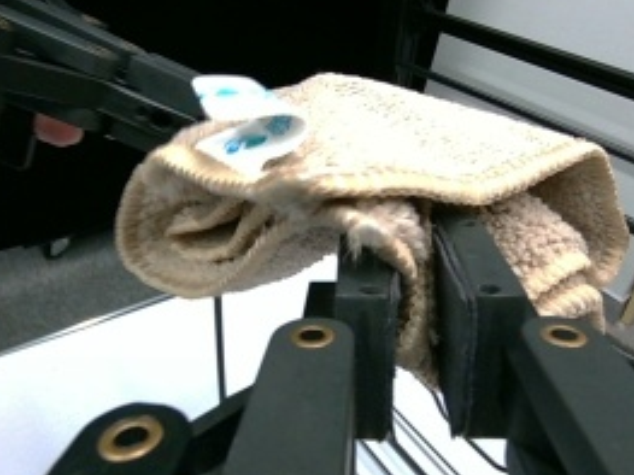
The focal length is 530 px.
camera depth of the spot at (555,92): 1336 millimeters
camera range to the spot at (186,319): 484 millimeters
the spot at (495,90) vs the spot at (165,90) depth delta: 1350 millimeters
